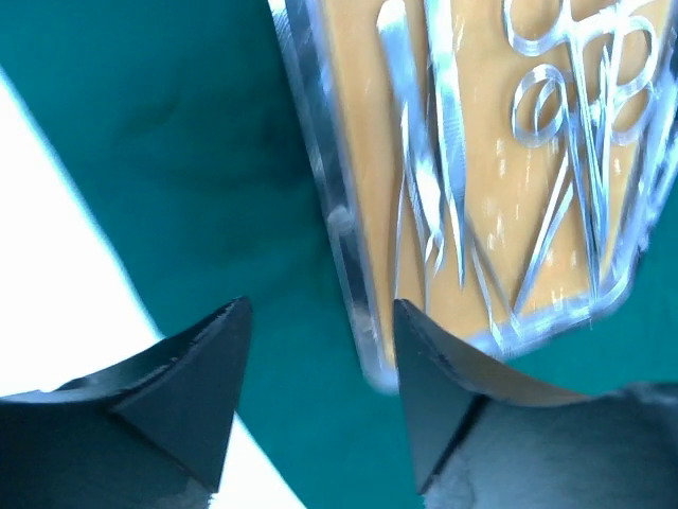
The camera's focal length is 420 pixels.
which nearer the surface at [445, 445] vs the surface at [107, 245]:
surface at [445, 445]
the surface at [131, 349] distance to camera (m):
0.21
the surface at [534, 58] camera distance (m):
0.19
